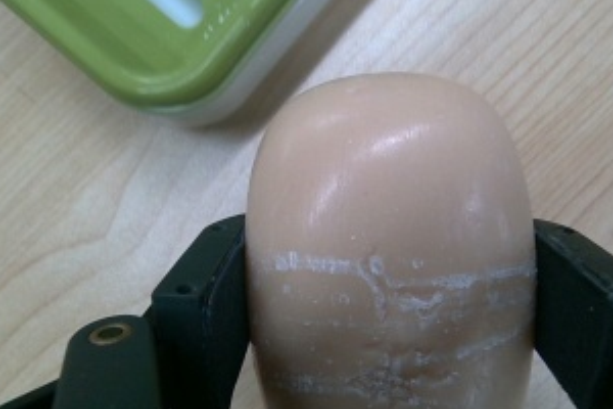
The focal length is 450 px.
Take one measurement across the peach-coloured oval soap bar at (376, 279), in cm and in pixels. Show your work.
Physical size ≈ 4.9 cm
Edge pixels: (251, 282), (535, 277)
Apparent size = √((535 - 251)² + (282 - 277)²) = 284 px
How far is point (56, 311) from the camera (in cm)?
15.0
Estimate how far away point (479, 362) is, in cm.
7.1
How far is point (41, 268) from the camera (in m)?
0.149
